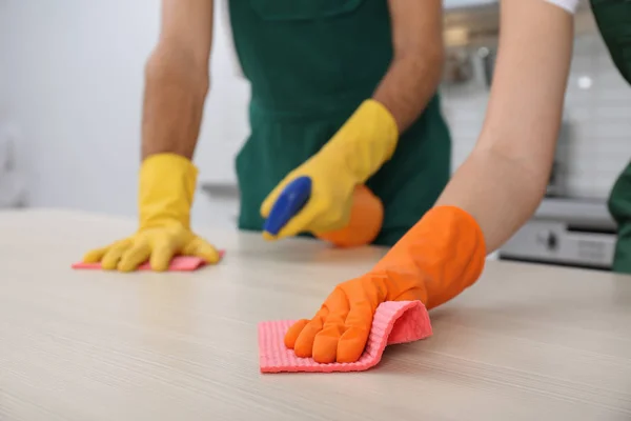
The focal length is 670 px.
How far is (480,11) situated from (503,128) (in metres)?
1.71

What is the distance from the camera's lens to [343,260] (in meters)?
1.07

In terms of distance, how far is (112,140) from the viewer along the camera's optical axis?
347cm

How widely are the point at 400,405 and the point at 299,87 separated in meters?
1.01

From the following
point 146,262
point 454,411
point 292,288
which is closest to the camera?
point 454,411

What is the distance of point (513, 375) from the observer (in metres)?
0.53

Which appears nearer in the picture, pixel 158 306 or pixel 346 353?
pixel 346 353

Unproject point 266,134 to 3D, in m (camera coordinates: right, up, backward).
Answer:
(-0.11, 0.16, -1.44)

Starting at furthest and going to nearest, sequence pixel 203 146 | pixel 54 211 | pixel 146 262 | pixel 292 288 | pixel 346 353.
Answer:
1. pixel 203 146
2. pixel 54 211
3. pixel 146 262
4. pixel 292 288
5. pixel 346 353

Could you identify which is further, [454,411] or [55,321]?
[55,321]

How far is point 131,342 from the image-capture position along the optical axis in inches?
24.6

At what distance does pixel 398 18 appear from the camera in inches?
47.8

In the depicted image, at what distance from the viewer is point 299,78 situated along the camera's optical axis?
1.39 metres

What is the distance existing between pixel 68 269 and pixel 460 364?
676mm

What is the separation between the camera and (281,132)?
1.42m

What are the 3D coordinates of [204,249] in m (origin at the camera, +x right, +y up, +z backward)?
(-0.18, -0.06, -1.07)

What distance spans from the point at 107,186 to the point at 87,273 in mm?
2648

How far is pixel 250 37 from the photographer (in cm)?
139

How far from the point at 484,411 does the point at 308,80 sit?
3.35 feet

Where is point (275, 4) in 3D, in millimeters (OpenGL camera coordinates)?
(-81, 411, -1338)

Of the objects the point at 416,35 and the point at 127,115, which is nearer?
the point at 416,35

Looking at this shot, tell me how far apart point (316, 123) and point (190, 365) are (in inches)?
35.2

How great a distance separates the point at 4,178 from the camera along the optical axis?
3775 millimetres
